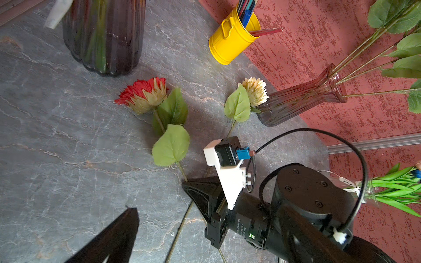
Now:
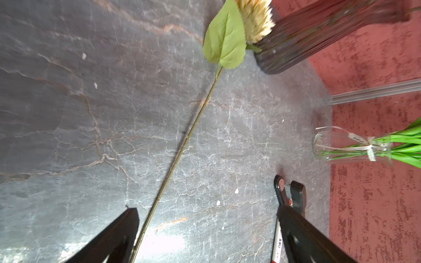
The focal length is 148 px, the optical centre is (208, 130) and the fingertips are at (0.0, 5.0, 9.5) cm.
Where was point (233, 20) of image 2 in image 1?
[243, 95]
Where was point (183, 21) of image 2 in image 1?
[213, 94]
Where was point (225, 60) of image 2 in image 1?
[238, 117]
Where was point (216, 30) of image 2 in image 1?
[232, 100]
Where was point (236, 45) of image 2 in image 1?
[244, 108]
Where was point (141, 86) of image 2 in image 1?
[190, 129]
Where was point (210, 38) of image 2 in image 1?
[228, 104]
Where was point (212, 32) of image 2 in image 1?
[230, 101]
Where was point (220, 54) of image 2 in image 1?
[234, 113]
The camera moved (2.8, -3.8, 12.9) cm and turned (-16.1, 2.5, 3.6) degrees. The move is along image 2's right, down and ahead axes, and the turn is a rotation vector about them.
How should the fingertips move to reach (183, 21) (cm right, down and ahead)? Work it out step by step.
In image 1: (213, 94)
Lens distortion: small
Corrected for the turn = (213, 94) rotated by (16.1, -2.5, -3.6) degrees = (203, 45)
Disparity in y = 45 − 21 = 24 px
Pixels from centre = 45 − 130 = -85 px
Depth = (focal length × move down − pixels from centre × move ahead) / disparity = (148 × (-3.8) − (-85) × 12.9) / 24 = (-562.4 − (-1096.5)) / 24 = 534.1 / 24 = 22.3 cm
Right of the camera ≈ -3.8 cm
Down from the camera ≈ -15.4 cm
From the fingertips = (right, down, depth) − fingertips = (-3.8, -15.4, 22.3) − (0.0, 5.0, 9.5) = (-3.8, -20.4, 12.8) cm
Between the fingers? no
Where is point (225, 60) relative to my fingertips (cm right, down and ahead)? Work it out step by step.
In image 1: (238, 117)
Lens distortion: small, but non-square pixels can throw off triangulation
Depth by eye ≈ 24.7 cm
Right of the camera ≈ 2.9 cm
Down from the camera ≈ -11.0 cm
From the fingertips = (right, down, depth) − fingertips = (2.9, -11.0, 24.7) − (0.0, 5.0, 9.5) = (2.9, -16.0, 15.2) cm
Between the fingers? no
